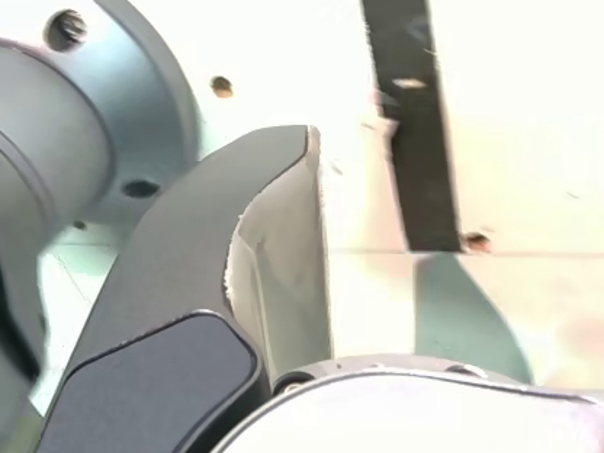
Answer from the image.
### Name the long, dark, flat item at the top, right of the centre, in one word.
Strip

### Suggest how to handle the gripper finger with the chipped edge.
Hold it by its smooth, flat side and keep your fingers off the rough, chipped edge.

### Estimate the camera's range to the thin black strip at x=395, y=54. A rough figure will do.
7 in.

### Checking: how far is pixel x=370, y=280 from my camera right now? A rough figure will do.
9 in.

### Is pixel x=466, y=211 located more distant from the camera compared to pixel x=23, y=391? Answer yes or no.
Yes.

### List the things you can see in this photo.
A dark gripper finger, a grey round metal flange with holes, a black strip and a pale surface with small holes are in view.

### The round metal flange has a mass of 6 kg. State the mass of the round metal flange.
6 kg

